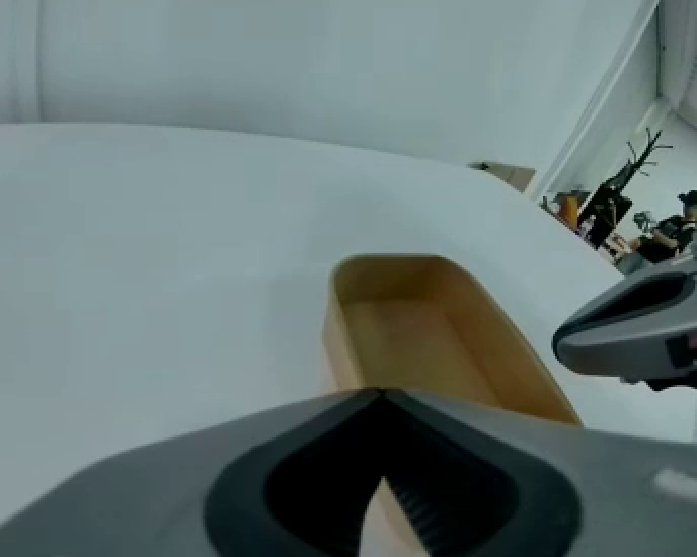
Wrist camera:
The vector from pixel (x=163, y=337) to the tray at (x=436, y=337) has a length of 169mm.
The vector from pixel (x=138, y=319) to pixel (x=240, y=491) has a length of 148mm.
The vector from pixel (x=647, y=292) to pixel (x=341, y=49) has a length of 509mm.
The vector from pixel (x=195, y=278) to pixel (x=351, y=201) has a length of 194mm.
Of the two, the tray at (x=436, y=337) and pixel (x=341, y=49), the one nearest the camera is the tray at (x=436, y=337).
